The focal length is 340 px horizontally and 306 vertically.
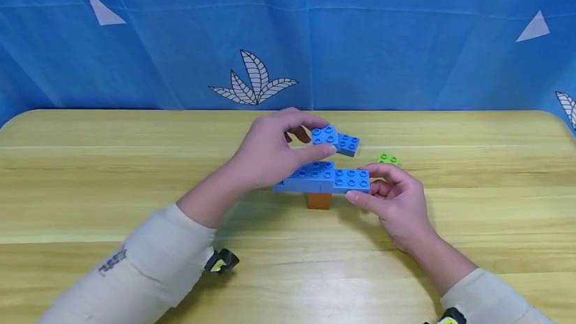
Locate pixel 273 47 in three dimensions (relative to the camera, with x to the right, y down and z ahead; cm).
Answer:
(-2.4, -19.8, 51.6)

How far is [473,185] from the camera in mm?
515

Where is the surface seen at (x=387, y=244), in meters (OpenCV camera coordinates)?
(0.137, 0.126, 0.473)

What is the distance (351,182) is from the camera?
0.444 meters

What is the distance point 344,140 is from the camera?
55.1 cm

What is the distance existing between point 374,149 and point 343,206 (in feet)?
0.420

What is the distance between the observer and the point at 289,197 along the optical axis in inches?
20.73

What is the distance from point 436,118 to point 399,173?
24.5 cm

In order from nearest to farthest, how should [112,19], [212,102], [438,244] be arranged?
[438,244], [112,19], [212,102]

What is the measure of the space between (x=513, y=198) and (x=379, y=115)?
0.908ft

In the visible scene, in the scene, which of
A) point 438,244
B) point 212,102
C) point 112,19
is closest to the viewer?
point 438,244

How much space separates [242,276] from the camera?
45.6cm

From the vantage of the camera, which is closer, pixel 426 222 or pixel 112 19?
pixel 426 222

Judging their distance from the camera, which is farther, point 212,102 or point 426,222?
point 212,102

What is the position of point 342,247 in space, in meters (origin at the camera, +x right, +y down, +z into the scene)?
(0.074, 0.129, 0.472)

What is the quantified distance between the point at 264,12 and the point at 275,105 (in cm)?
20.2

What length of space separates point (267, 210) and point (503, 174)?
38.1 cm

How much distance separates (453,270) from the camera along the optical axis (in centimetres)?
38.8

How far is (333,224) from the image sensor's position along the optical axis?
497 mm

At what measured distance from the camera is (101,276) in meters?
0.338

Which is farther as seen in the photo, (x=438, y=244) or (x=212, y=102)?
(x=212, y=102)

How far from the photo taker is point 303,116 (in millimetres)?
406

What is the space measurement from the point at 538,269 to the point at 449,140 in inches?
9.69
